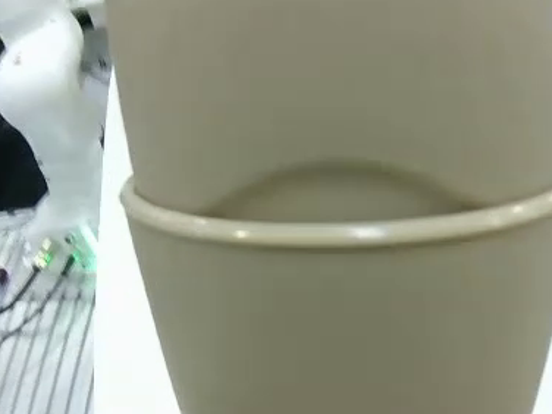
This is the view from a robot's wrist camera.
Operator: Find the depth of the spot at x=5, y=3.
Robot: 58.8 centimeters
Operator: Now determine: the spot at x=15, y=317 or the spot at x=103, y=60, which is farther from the camera?
Robot: the spot at x=103, y=60
Operator: please estimate depth for the spot at x=171, y=218
Robot: 6.6 centimeters
Operator: the depth at the spot at x=400, y=392?
Robot: 6.5 centimeters
